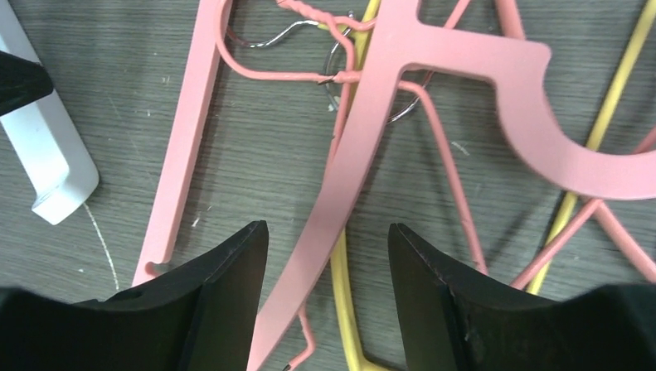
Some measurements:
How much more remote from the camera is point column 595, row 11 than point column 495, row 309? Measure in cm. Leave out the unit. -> 9.7
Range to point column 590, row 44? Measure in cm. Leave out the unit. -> 15.4
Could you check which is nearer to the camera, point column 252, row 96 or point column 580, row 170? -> point column 580, row 170
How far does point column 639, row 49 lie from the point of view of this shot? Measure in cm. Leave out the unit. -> 14.8
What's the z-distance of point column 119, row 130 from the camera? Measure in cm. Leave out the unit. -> 22.3
